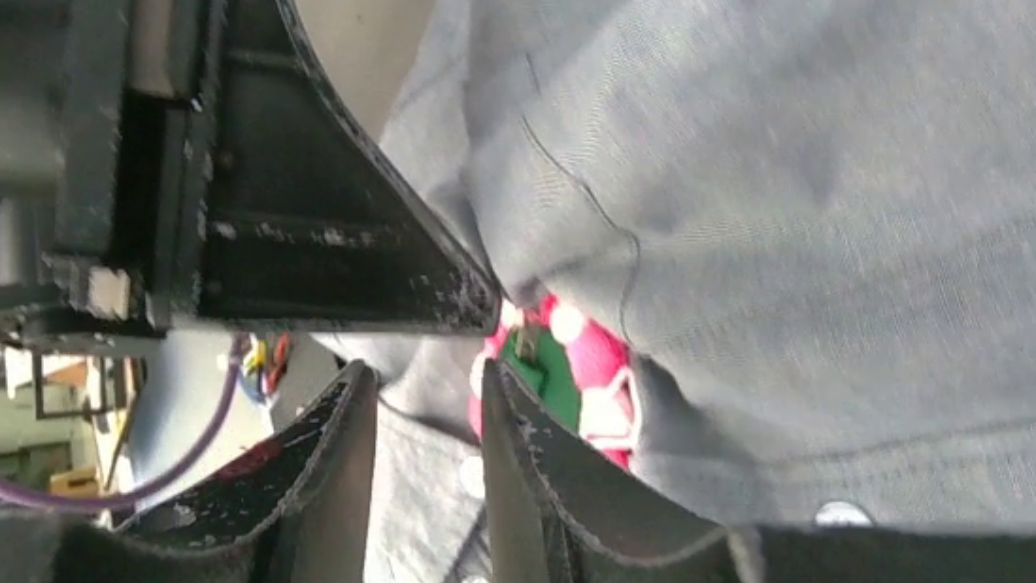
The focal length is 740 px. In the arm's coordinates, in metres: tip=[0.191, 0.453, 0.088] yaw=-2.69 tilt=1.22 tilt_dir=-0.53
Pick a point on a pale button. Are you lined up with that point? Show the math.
Pale button: at (467, 480)
Spot straight below the gripper: (643, 356)
Gap right in the image ≈ -0.070 m
Gap up in the image ≈ -0.045 m
Image right, in the arm's axes = (cos(yaw), sin(yaw)) = (cos(-2.69), sin(-2.69)) = (-0.900, -0.436)
Image up, in the arm's axes = (-sin(yaw), cos(yaw)) = (0.436, -0.900)
Move = gap right · image right + gap up · image up = -0.070 · (-0.900, -0.436) + (-0.045) · (0.436, -0.900) = (0.043, 0.071) m
Target = tip + move = (0.191, 0.453) + (0.043, 0.071) = (0.234, 0.524) m
Distance to move = √(0.043² + 0.071²) = 0.083 m
Lined up (within 0.02 m)? 0.083 ≥ 0.02, so no
